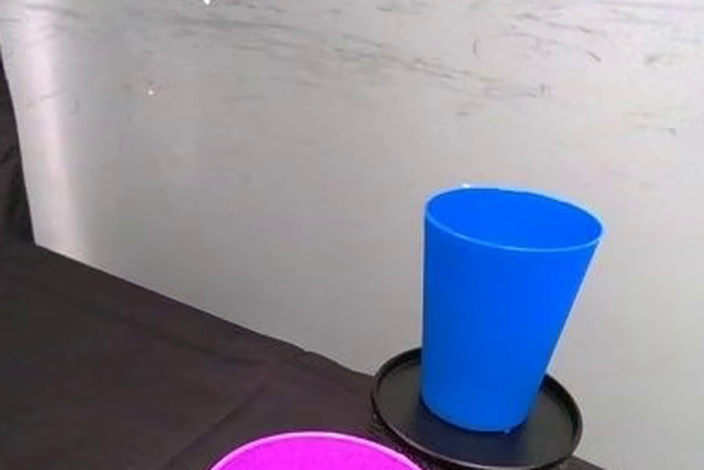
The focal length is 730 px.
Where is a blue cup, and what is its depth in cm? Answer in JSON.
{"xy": [507, 254], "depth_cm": 23.9}
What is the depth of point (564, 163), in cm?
64.3
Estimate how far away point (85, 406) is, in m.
0.445
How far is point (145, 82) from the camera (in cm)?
87.9
